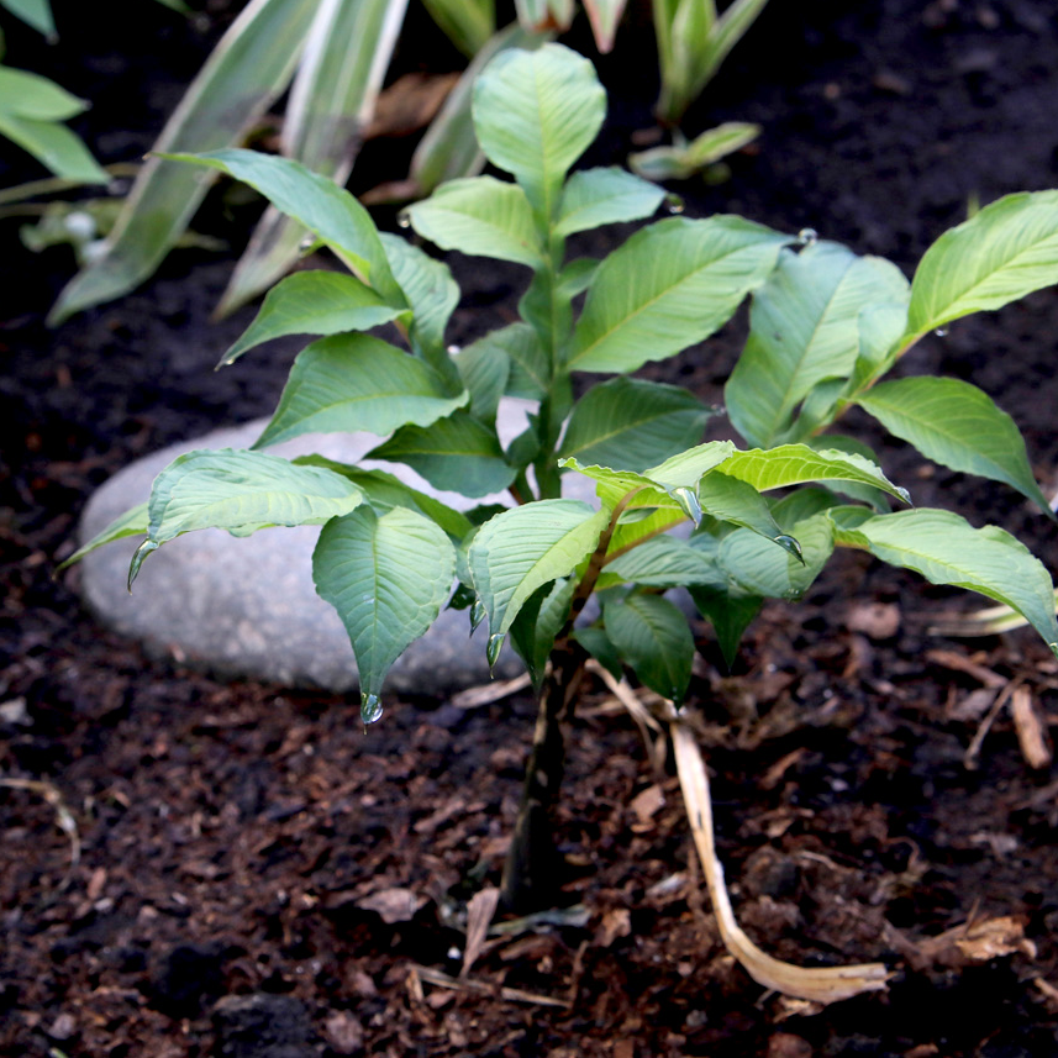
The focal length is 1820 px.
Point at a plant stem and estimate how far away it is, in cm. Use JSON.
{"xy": [542, 789], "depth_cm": 71.3}
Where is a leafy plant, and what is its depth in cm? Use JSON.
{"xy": [611, 417], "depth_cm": 64.3}
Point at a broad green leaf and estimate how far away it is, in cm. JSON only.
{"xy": [1014, 249], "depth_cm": 59.1}
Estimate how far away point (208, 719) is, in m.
0.91
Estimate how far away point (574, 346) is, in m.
0.66
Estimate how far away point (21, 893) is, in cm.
82.0
